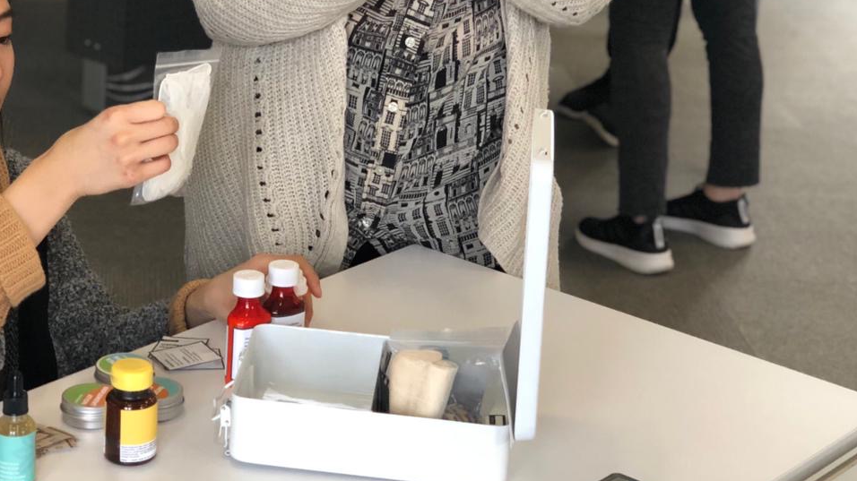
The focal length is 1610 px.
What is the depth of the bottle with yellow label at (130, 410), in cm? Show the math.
Opposite edges: (131, 356), (130, 465)
Physical size ≈ 8.9 cm
Size in the image = √((131 - 130)² + (465 - 356)²) = 109 px
Depth = focal length · physical size / size in the image = 1610 · 8.9 / 109 = 131.5 cm
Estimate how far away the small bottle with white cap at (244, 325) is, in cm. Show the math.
Opposite edges: (236, 271), (231, 382)
Physical size ≈ 9.8 cm
Size in the image = √((236 - 231)² + (382 - 271)²) = 111 px
Depth = focal length · physical size / size in the image = 1610 · 9.8 / 111 = 142.1 cm
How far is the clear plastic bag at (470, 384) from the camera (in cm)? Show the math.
Opposite edges: (377, 376), (513, 376)
Physical size ≈ 12.1 cm
Size in the image = 513 - 377 = 136 px
Depth = focal length · physical size / size in the image = 1610 · 12.1 / 136 = 143.2 cm
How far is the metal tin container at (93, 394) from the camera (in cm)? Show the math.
Opposite edges: (60, 407), (183, 398)
Physical size ≈ 10.8 cm
Size in the image = √((183 - 60)² + (407 - 398)²) = 123 px
Depth = focal length · physical size / size in the image = 1610 · 10.8 / 123 = 141.4 cm
